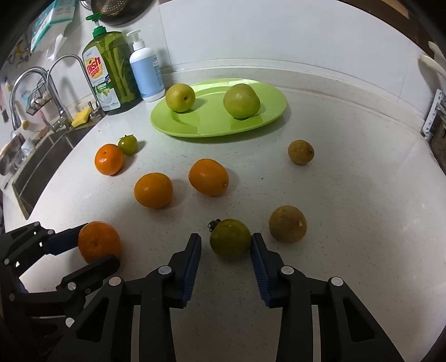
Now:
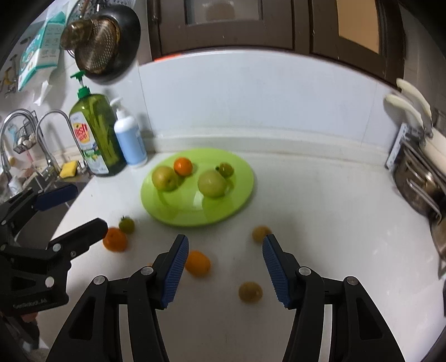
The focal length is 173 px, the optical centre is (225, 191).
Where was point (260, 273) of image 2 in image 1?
[299, 202]
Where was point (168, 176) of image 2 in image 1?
[185, 92]
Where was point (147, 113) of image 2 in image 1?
[167, 48]
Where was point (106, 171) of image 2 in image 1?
[118, 106]
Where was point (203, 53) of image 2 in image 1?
out of view
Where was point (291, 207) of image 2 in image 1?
[332, 136]
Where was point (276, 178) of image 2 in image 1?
[311, 109]
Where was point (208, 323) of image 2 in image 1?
[216, 273]
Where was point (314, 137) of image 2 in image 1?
[350, 80]
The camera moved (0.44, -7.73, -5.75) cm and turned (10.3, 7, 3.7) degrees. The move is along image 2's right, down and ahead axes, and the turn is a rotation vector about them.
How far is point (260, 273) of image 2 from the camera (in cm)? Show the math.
Same point in image 1: (299, 202)
Lens distortion: too large to triangulate
Estimated depth: about 21.0 cm
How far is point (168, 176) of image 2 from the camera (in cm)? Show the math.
Same point in image 1: (185, 92)
Lens distortion: too large to triangulate
Estimated depth: about 30.3 cm
